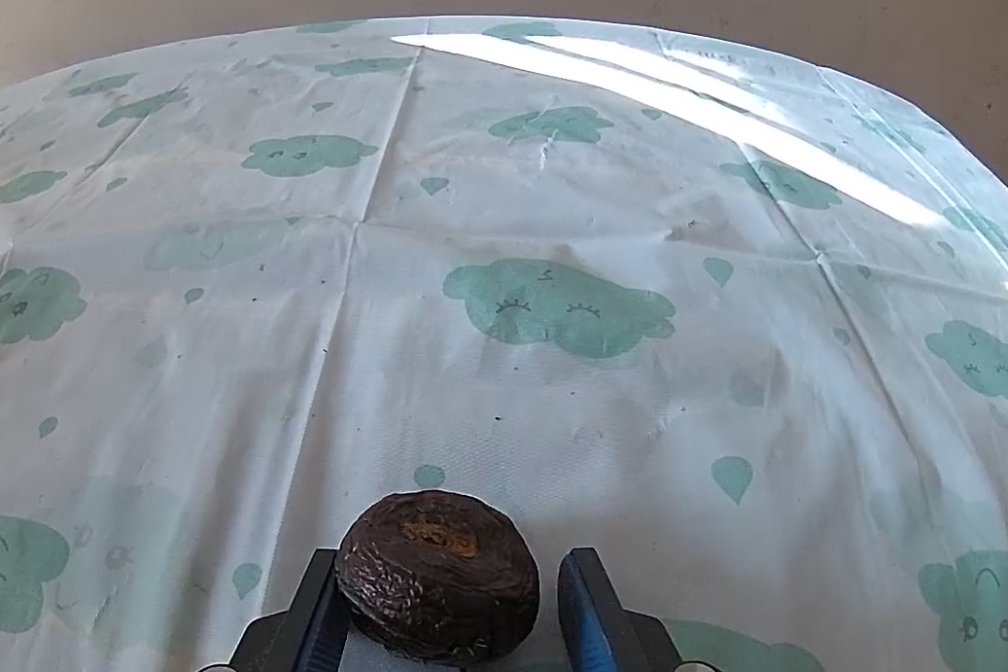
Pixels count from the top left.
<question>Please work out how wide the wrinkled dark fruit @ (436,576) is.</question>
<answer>Somewhere near 1.4 in.</answer>
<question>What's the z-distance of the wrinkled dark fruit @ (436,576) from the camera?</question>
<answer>Estimated at 3.8 in.</answer>
